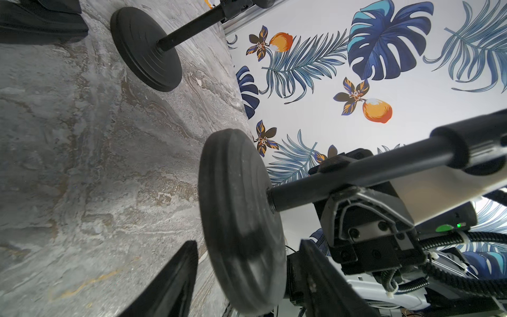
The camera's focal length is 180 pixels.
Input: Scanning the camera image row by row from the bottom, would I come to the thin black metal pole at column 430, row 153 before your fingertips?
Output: No.
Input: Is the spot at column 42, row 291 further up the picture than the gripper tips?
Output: No.
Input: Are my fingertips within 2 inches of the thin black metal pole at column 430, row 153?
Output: No.
